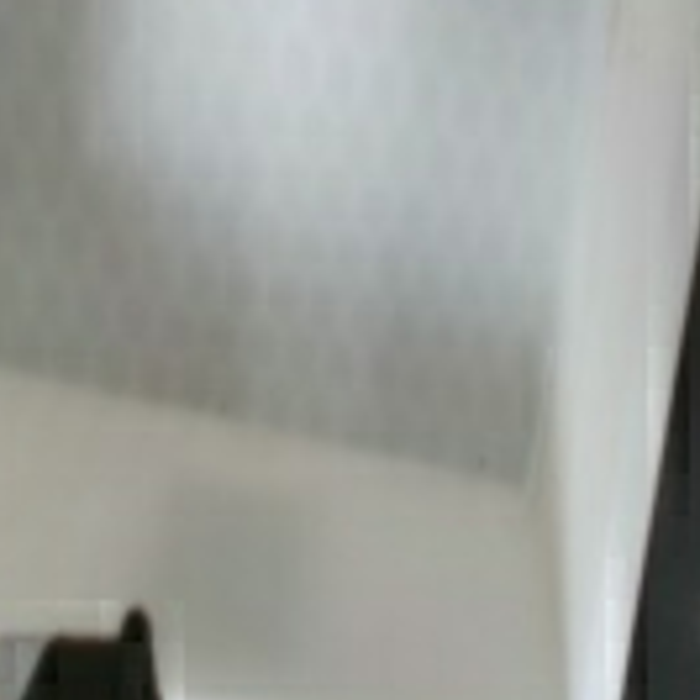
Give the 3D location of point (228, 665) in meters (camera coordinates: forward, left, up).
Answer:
(0.115, 0.016, -0.023)

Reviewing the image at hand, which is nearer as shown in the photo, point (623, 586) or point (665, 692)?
point (623, 586)

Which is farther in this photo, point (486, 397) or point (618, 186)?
point (486, 397)

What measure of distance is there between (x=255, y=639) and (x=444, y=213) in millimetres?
48

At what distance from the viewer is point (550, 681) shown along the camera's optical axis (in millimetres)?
118

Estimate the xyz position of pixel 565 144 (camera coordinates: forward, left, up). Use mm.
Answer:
(130, -35, 19)

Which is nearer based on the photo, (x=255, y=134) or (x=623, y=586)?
(x=623, y=586)

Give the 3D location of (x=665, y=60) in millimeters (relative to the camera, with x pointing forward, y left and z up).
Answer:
(98, -39, 20)

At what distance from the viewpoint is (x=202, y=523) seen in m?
0.131

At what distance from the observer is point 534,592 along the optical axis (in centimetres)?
13.0

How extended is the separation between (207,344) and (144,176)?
19mm

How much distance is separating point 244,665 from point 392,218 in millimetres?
46

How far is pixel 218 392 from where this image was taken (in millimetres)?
145

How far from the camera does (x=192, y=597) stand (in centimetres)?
12.2

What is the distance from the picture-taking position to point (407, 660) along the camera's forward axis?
118 millimetres

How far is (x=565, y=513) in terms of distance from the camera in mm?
128

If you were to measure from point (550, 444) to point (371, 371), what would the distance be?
0.103ft

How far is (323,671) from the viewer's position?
115mm

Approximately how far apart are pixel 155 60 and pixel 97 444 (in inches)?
1.40

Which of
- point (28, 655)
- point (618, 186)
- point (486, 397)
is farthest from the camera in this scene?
point (486, 397)

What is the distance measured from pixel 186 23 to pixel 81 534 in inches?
1.78

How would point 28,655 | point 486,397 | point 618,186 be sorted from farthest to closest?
point 486,397 > point 618,186 > point 28,655

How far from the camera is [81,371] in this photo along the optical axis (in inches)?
5.73
